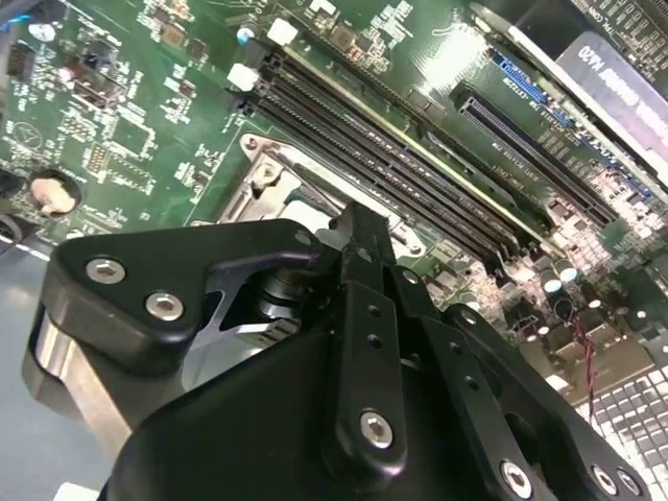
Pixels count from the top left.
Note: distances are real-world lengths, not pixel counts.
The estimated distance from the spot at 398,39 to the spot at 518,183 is 0.083 metres.
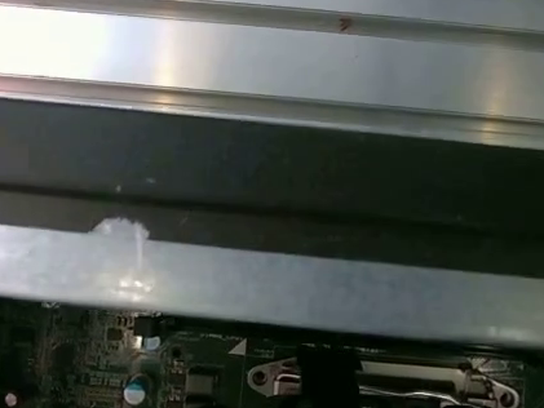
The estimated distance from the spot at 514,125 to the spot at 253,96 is 0.118 metres.
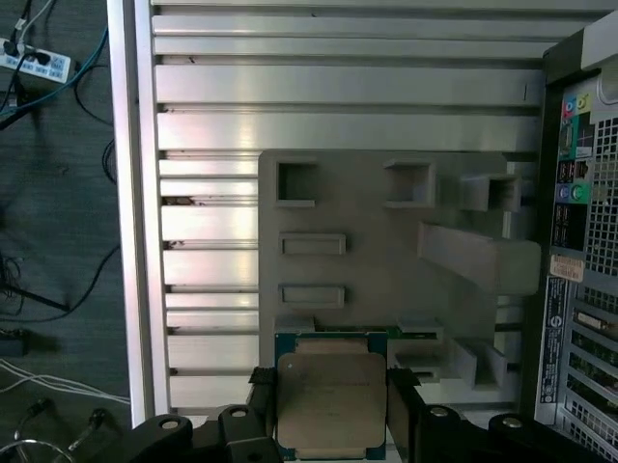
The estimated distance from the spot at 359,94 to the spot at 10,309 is 1.343 metres.
